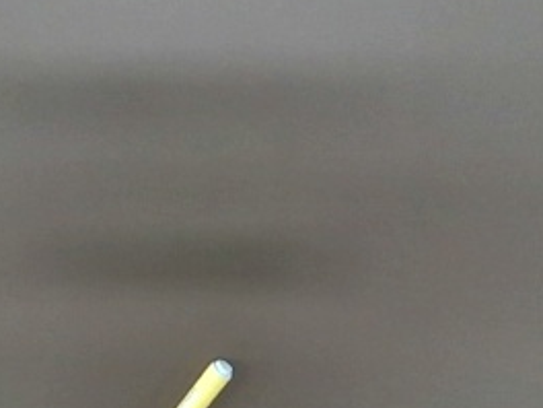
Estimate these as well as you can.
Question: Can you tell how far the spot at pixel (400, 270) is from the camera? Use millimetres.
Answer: around 502 mm

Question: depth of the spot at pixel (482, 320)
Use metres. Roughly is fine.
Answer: around 0.52 m

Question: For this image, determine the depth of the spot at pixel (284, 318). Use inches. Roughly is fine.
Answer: around 20 in

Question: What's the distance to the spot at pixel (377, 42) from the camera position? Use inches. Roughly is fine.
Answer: around 18 in

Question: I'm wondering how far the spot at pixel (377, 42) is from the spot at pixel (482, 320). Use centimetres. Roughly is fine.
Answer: around 19 cm

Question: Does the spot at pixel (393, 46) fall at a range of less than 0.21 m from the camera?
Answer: no

